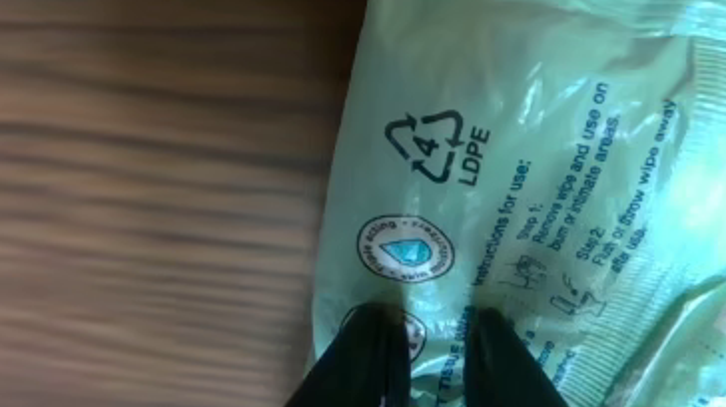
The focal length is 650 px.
Prompt: Which vertical adjustment, up or down in the camera picture, aims the jaws straight at the soft mint-green plastic wipes pack?
Response: Up in the wrist-cam view.

Prompt: Can you confirm the soft mint-green plastic wipes pack lies to the right of the end effector?
Response: Yes.

